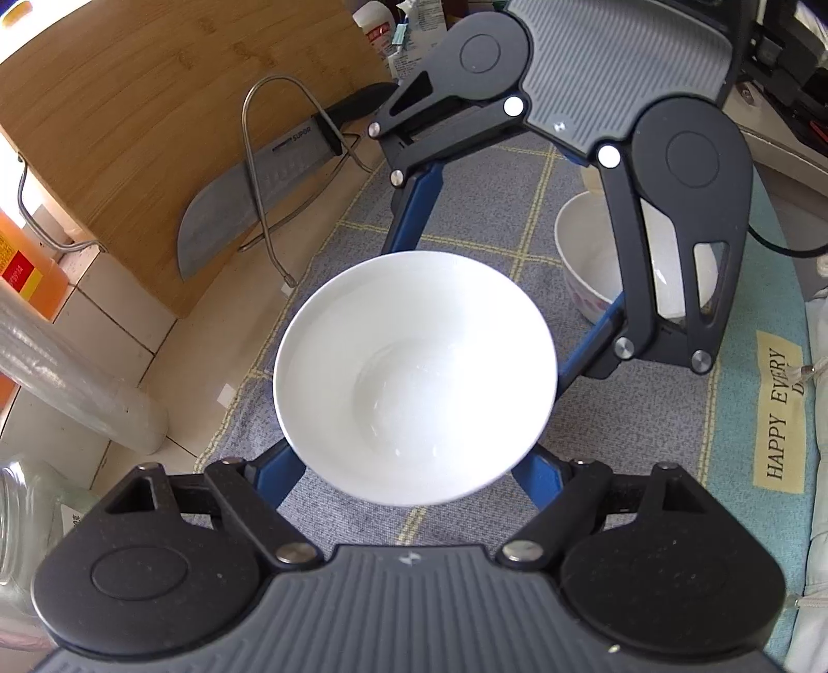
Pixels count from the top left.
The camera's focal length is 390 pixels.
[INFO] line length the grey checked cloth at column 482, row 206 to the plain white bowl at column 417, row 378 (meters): 0.202
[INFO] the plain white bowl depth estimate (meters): 0.167
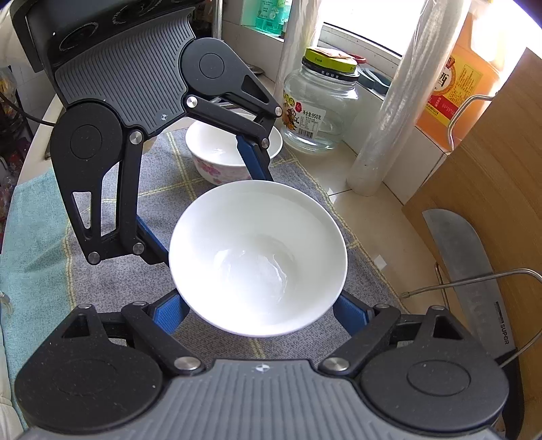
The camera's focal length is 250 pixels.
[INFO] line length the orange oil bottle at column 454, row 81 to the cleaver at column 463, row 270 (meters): 0.220
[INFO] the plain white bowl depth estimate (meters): 0.167
